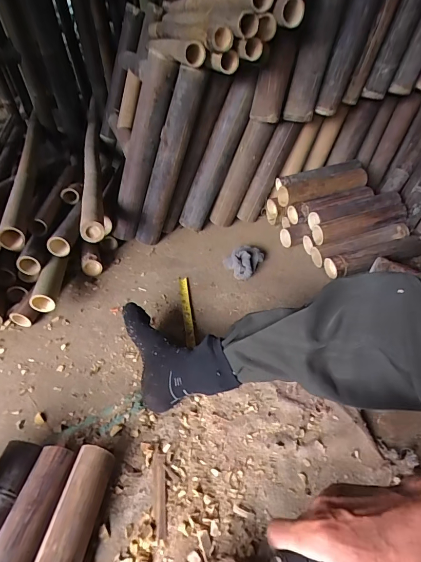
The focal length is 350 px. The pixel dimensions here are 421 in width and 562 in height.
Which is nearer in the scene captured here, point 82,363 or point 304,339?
point 304,339

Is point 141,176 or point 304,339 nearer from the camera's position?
point 304,339

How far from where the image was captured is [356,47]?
32.47 inches

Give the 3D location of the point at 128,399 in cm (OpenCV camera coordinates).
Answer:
(-15.7, 22.5, 66.9)

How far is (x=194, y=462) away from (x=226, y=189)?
2.487 ft

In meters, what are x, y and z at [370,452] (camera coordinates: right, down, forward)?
(0.260, 0.278, 0.570)

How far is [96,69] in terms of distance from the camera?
1749 millimetres

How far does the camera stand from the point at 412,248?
0.903 m

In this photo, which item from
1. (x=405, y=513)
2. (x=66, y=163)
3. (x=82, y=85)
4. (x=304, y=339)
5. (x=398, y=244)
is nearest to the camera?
(x=405, y=513)

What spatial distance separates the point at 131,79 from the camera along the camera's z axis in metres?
1.103

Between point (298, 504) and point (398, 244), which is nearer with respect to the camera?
point (298, 504)

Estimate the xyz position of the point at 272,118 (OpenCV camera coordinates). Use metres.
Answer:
(0.156, -0.410, 0.888)

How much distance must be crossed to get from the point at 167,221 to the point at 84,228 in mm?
297

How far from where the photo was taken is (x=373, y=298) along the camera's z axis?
482mm

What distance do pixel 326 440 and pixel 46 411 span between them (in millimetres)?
517

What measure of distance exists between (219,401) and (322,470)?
0.204 meters

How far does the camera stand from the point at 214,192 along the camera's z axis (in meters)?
1.071

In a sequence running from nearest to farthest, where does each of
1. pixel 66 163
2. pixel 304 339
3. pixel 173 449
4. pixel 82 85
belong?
pixel 304 339, pixel 173 449, pixel 66 163, pixel 82 85

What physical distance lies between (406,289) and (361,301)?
5.7 cm

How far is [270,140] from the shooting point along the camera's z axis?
0.977m

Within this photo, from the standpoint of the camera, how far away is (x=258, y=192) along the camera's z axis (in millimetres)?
1071

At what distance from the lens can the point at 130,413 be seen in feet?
2.118

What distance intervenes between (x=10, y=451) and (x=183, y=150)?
2.491 feet
